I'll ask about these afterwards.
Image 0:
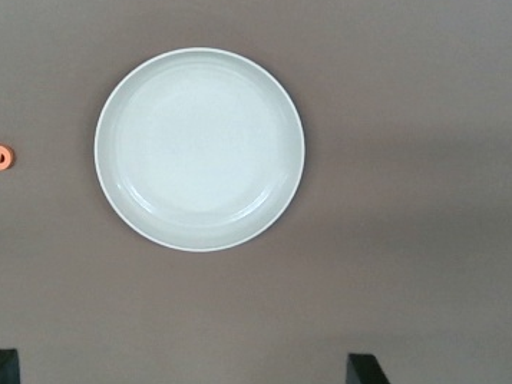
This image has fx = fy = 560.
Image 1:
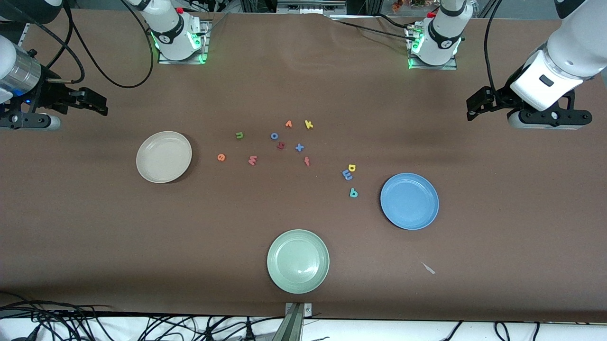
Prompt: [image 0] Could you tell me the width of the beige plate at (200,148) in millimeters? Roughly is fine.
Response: roughly 199 mm

